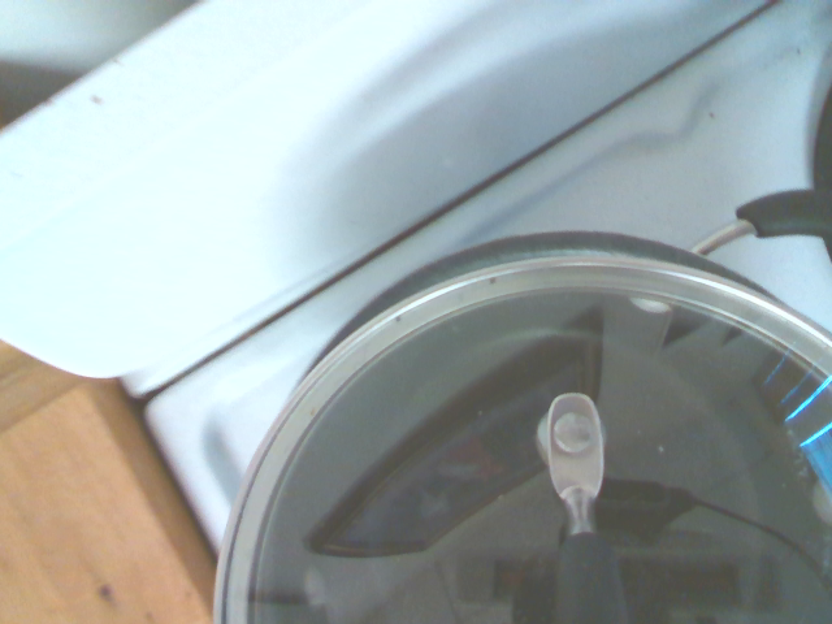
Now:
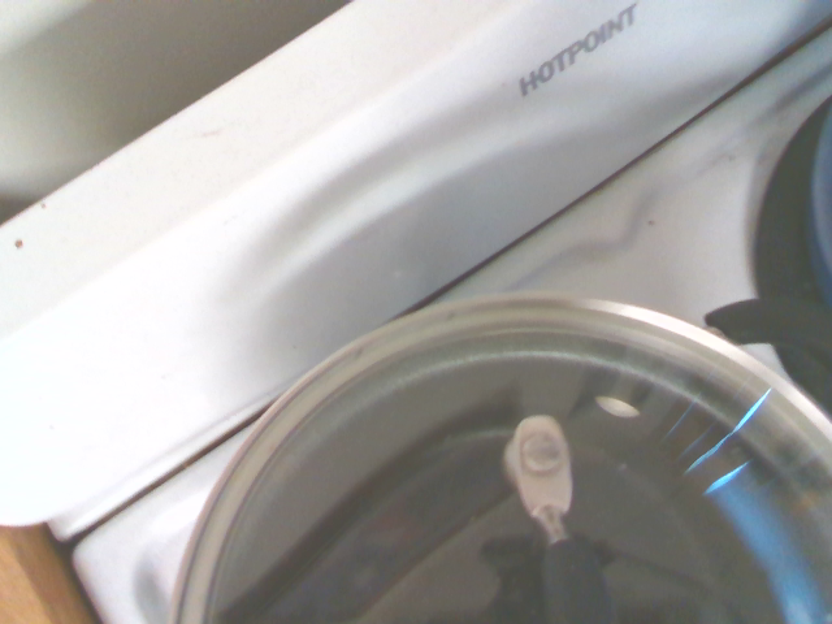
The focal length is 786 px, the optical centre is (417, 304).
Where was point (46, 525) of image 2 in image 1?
[119, 381]
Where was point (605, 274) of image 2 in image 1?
[661, 166]
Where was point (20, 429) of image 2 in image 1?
[103, 283]
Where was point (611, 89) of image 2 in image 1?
out of view
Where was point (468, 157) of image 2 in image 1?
[532, 36]
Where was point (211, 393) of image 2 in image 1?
[275, 264]
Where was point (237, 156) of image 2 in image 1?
[309, 23]
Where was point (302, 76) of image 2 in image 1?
out of view
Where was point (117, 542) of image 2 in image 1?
[187, 401]
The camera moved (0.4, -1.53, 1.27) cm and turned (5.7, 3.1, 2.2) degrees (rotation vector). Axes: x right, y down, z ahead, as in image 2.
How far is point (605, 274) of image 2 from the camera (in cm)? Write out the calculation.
In image 1: (661, 166)
Lens distortion: small
With the camera's turn undone = (661, 166) rotated by (-5.7, -3.1, -2.2) degrees = (608, 239)
Parallax in y = 239 − 274 = -35 px
Pixels from centre = 239 − 304 = -65 px
Depth = (focal length × move down − pixels from centre × move ahead) / parallax = (786 × (-1.53) − (-65) × 1.27) / (-35) = (-1202.58 − (-82.55)) / (-35) = -1120.03 / (-35) = 32.0 cm
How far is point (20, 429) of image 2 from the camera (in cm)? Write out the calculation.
In image 1: (103, 283)
Lens distortion: small
With the camera's turn undone = (103, 283) rotated by (-5.7, -3.1, -2.2) degrees = (52, 375)
Parallax in y = 375 − 429 = -54 px
Pixels from centre = 375 − 304 = 71 px
Depth = (focal length × move down − pixels from centre × move ahead) / parallax = (786 × (-1.53) − 71 × 1.27) / (-54) = (-1202.58 − 90.17) / (-54) = -1292.75 / (-54) = 23.9 cm
